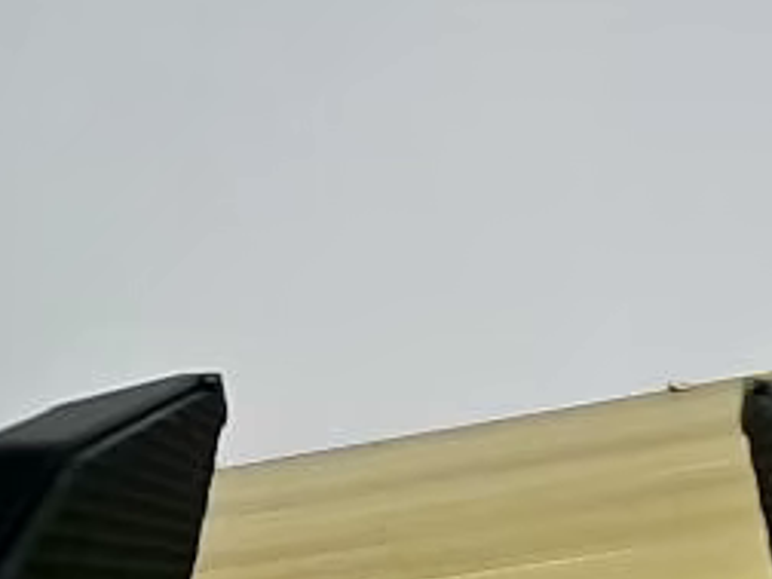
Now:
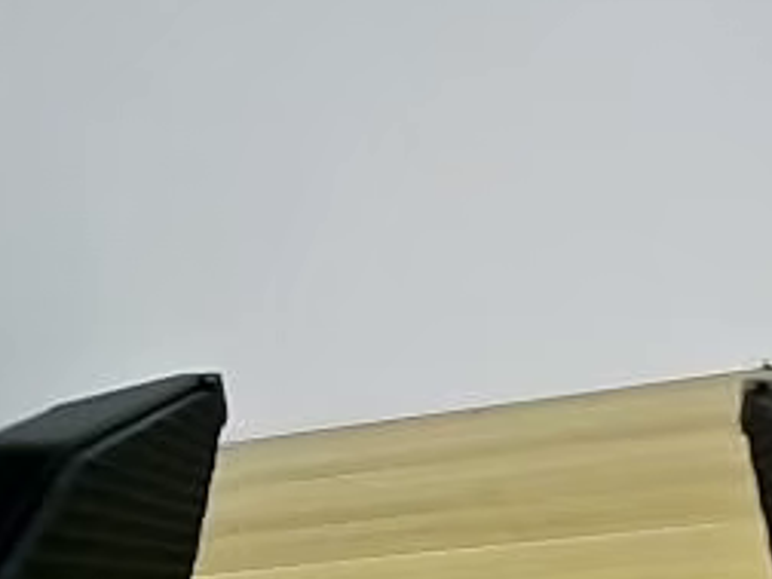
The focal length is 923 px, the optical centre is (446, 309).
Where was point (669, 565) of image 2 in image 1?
out of view
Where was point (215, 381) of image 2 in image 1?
on the gripper
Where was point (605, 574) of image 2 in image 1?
out of view
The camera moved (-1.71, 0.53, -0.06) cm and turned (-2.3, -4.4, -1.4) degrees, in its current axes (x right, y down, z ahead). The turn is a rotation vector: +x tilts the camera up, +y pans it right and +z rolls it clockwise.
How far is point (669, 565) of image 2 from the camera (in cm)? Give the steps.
Same point in image 1: out of view, so can't triangulate
Depth by eye ≈ 42.7 cm
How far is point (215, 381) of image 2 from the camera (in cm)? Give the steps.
Same point in image 1: it moves with the camera, so can't triangulate
Depth by eye ≈ 9.9 cm
